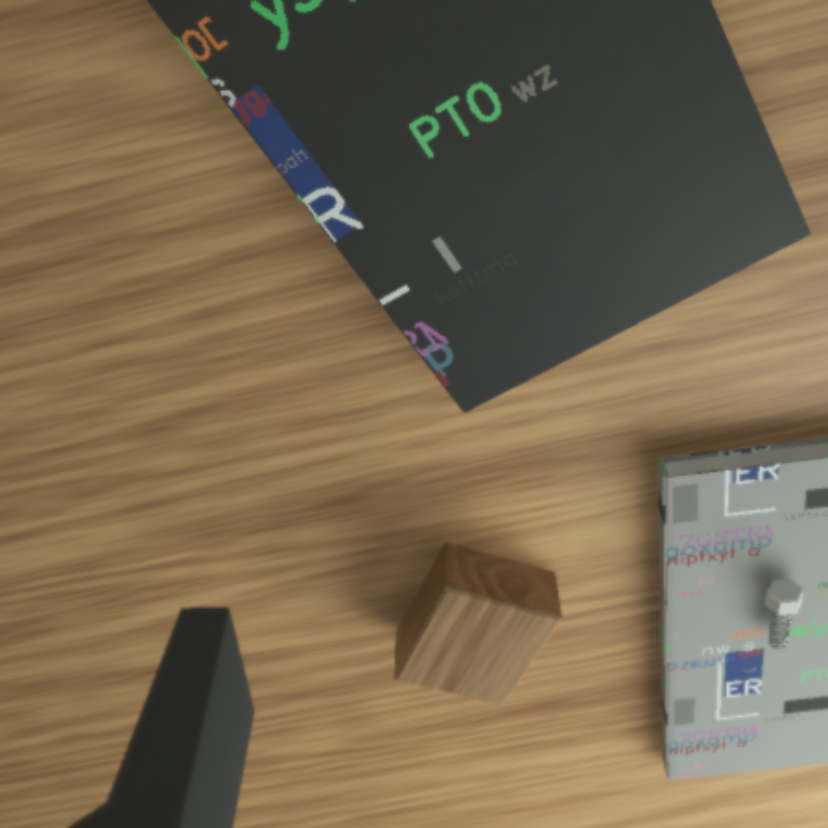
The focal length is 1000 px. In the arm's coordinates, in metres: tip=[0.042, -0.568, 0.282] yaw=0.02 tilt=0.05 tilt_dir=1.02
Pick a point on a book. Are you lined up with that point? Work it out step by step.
Book: at (506, 161)
Where the gripper would land: (480, 107)
Offset right in the image ≈ 0.008 m
Offset up in the image ≈ -0.015 m
Image right, in the arm's axes = (cos(yaw), sin(yaw)) = (cos(0.02), sin(0.02)) = (1.000, 0.020)
Image up, in the arm's axes = (-sin(yaw), cos(yaw)) = (-0.020, 1.000)
Move = offset right · image right + offset up · image up = 0.008 · (1.000, 0.020) + (-0.015) · (-0.020, 1.000) = (0.008, -0.015) m
Goal = tip + move = (0.042, -0.568) + (0.008, -0.015) = (0.050, -0.583) m
Distance to move = √(0.008² + (-0.015)²) = 0.017 m
Lined up (within 0.02 m)? 0.017 < 0.02, so yes
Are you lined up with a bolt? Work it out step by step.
Bolt: at (782, 605)
Where the gripper would land: (480, 107)
Offset right in the image ≈ 0.115 m
Offset up in the image ≈ -0.189 m
Image right, in the arm's axes = (cos(yaw), sin(yaw)) = (cos(0.02), sin(0.02)) = (1.000, 0.020)
Image up, in the arm's axes = (-sin(yaw), cos(yaw)) = (-0.020, 1.000)
Move = offset right · image right + offset up · image up = 0.115 · (1.000, 0.020) + (-0.189) · (-0.020, 1.000) = (0.119, -0.187) m
Goal = tip + move = (0.042, -0.568) + (0.119, -0.187) = (0.161, -0.755) m
Distance to move = √(0.119² + (-0.187)²) = 0.222 m
Lined up (within 0.02 m)? 0.222 ≥ 0.02, so no
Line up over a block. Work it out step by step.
Block: at (476, 624)
Where the gripper would land: (480, 107)
Offset right in the image ≈ -0.002 m
Offset up in the image ≈ -0.191 m
Image right, in the arm's axes = (cos(yaw), sin(yaw)) = (cos(0.02), sin(0.02)) = (1.000, 0.020)
Image up, in the arm's axes = (-sin(yaw), cos(yaw)) = (-0.020, 1.000)
Move = offset right · image right + offset up · image up = -0.002 · (1.000, 0.020) + (-0.191) · (-0.020, 1.000) = (0.002, -0.191) m
Goal = tip + move = (0.042, -0.568) + (0.002, -0.191) = (0.044, -0.759) m
Distance to move = √(0.002² + (-0.191)²) = 0.191 m
Lined up before the move (within 0.02 m)? 0.191 ≥ 0.02, so no
